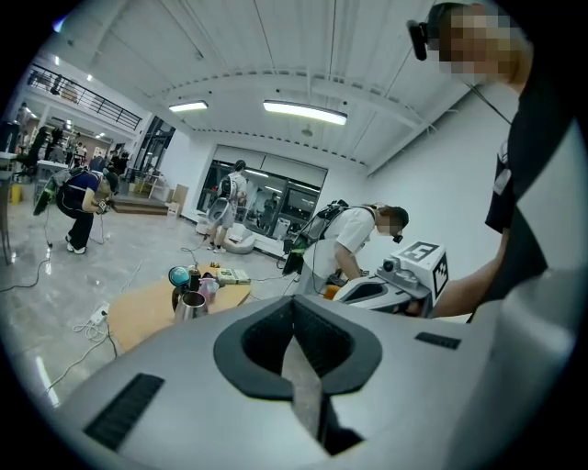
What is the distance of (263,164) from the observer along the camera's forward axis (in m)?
3.67

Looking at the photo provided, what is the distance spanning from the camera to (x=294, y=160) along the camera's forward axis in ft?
11.35

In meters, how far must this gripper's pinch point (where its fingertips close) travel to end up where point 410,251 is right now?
0.20

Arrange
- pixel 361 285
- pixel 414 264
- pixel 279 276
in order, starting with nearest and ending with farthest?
pixel 414 264
pixel 361 285
pixel 279 276

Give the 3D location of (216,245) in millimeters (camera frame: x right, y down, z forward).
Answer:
(-1518, 266, 2523)

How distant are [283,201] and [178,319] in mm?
3547

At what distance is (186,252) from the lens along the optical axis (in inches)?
76.59

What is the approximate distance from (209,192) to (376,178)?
4652 millimetres

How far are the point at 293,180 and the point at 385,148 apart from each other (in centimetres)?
232.2

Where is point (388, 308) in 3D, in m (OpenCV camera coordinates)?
(0.117, 0.095, 0.138)

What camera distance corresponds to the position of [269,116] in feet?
7.76

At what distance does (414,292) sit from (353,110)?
251.7 centimetres

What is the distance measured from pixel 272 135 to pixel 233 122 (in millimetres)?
1074

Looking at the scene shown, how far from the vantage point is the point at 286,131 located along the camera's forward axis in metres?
2.84

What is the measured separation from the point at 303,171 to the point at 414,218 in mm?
2870

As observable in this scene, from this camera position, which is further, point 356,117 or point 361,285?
point 356,117

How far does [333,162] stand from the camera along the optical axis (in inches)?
127.55

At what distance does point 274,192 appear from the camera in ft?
12.37

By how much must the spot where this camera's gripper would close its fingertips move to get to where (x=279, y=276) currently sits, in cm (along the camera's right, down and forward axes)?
(-25.7, 76.2, 233.7)

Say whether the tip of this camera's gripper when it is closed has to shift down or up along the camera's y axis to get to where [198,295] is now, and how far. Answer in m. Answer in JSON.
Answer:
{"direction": "down", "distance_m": 0.214}

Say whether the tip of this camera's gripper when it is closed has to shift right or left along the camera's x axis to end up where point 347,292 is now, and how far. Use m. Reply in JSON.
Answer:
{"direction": "right", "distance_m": 0.073}

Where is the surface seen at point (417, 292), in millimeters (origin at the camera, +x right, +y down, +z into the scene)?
(163, 80, 138)

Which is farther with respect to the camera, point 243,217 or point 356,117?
point 243,217

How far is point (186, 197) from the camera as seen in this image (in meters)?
3.52

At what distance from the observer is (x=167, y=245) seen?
1.87m

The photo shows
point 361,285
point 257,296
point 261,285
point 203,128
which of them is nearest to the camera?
point 361,285

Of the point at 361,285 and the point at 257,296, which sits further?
the point at 257,296
